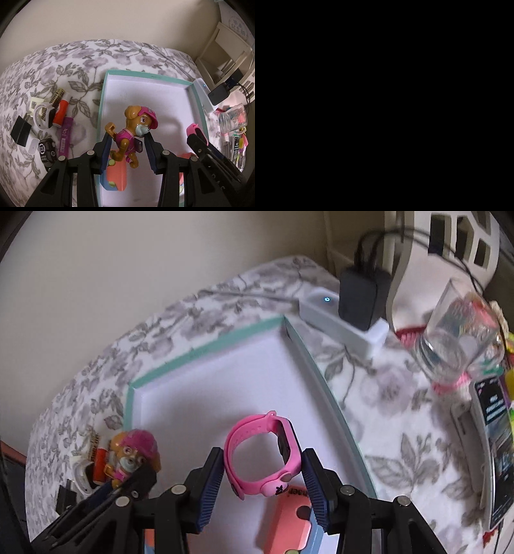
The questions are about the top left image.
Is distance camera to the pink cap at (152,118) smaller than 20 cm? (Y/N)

Y

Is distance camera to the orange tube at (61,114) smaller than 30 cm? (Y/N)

Y

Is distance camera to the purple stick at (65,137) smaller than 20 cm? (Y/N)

Y

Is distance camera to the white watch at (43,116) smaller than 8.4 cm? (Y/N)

N

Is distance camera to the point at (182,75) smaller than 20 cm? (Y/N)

N

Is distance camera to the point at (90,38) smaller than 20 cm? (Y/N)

N

